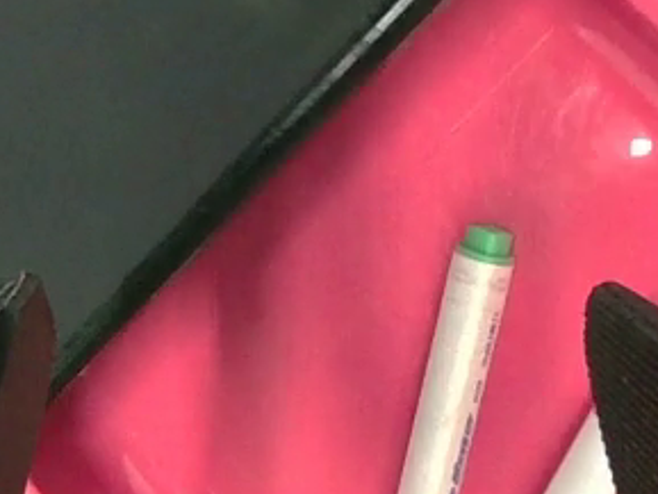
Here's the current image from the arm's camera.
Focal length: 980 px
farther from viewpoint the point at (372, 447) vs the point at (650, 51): The point at (372, 447)
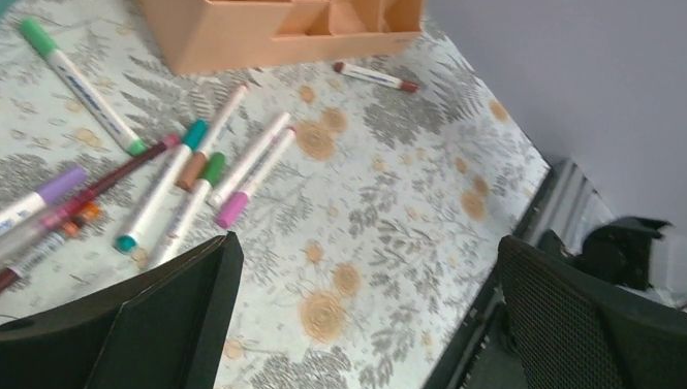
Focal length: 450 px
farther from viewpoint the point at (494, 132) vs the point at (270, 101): The point at (494, 132)
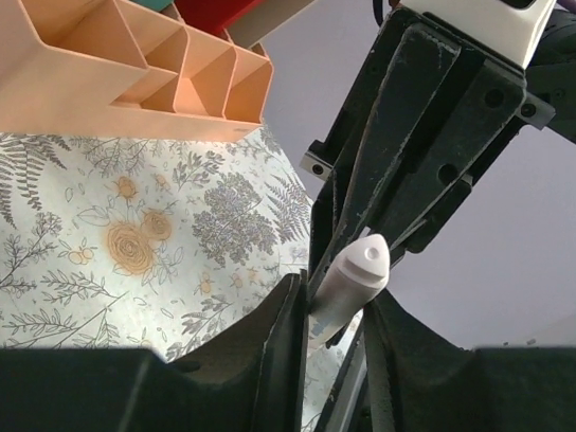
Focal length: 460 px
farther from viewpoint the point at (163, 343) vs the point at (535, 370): The point at (163, 343)
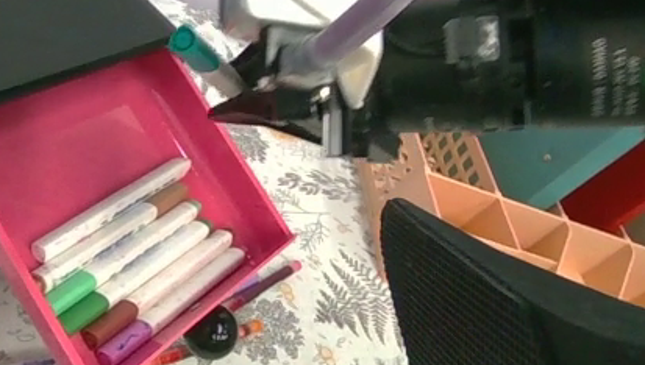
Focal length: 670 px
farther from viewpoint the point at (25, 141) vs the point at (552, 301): The point at (25, 141)
